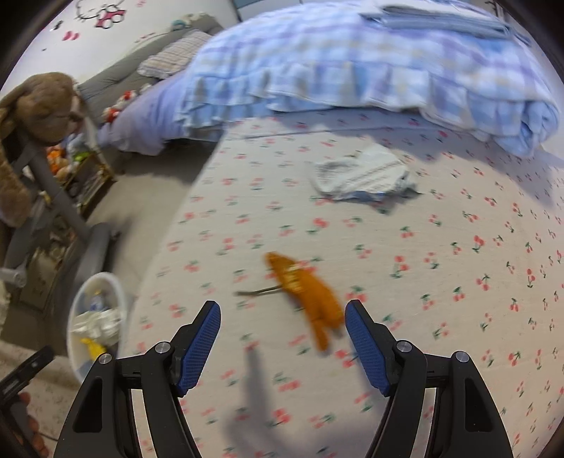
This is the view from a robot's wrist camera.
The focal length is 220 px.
Which lies at a shorter distance from the camera: the point at (170, 241) or the point at (153, 240)?
=> point at (170, 241)
Estimate depth: the point at (388, 240). (Unit: inches)
=> 6.4
Please report the distance between the lens and the point at (169, 253). (Unit: inches)
=> 8.6
ok so the point at (332, 198) and the point at (391, 229), which one is further away from the camera in this shot
=> point at (332, 198)
